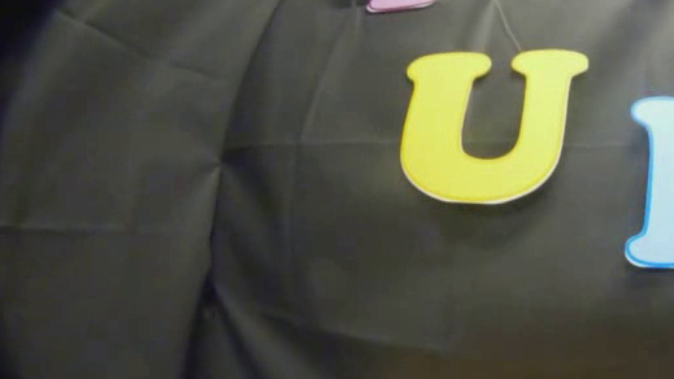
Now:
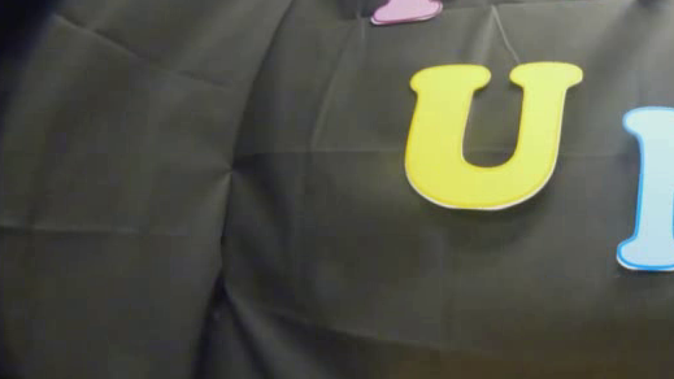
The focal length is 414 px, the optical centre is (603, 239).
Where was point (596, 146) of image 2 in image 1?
[603, 136]
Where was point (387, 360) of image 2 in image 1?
[382, 362]
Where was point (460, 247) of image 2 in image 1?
[459, 243]
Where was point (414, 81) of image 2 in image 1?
[411, 69]
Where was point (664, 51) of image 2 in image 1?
[672, 40]
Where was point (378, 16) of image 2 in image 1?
[374, 4]
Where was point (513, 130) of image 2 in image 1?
[515, 120]
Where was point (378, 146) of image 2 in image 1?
[373, 137]
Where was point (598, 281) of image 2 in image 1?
[604, 278]
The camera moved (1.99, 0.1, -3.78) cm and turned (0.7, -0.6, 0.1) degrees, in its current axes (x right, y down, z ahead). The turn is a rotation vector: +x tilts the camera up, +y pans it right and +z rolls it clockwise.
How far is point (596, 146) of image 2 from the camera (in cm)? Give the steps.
In image 1: (603, 136)
Lens distortion: too large to triangulate
Estimated depth ≈ 79.4 cm
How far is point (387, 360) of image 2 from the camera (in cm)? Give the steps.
In image 1: (382, 362)
Lens distortion: too large to triangulate
Estimated depth ≈ 75.2 cm
